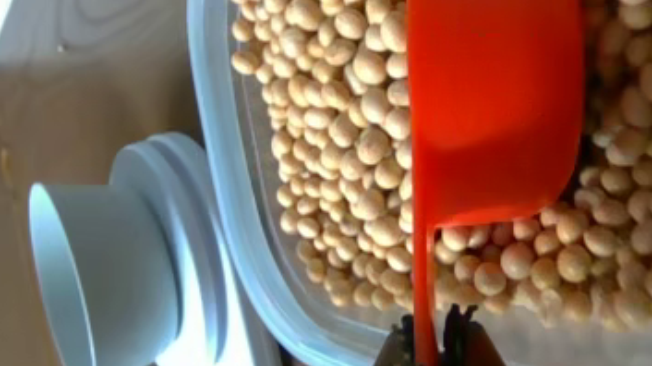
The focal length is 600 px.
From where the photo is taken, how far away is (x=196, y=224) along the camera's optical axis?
316 mm

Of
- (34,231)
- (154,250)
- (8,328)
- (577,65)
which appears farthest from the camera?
(8,328)

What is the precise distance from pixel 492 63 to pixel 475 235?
0.043m

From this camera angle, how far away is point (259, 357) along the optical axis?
1.043ft

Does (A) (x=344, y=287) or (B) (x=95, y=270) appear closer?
(A) (x=344, y=287)

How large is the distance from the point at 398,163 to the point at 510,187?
4.5 centimetres

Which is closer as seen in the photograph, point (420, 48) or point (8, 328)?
point (420, 48)

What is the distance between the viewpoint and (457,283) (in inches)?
4.97

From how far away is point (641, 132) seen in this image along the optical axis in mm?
91

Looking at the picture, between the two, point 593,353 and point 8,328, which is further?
point 8,328

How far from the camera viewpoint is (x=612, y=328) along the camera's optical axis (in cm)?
9.6

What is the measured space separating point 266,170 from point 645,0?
108mm

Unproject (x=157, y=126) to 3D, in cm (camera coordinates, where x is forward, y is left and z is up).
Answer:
(42.8, 11.2, 3.9)

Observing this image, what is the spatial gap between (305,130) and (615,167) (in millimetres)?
84

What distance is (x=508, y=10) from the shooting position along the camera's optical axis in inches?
3.60

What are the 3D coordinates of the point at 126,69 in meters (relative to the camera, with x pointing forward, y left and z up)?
(0.461, 0.143, 0.083)

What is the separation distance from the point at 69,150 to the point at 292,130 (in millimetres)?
561

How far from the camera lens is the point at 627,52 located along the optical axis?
91 mm

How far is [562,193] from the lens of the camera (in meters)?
0.106

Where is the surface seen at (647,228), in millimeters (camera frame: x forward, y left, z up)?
(91, -52, -7)

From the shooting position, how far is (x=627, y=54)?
0.297ft

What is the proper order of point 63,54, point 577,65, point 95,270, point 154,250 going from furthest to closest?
point 63,54
point 154,250
point 95,270
point 577,65
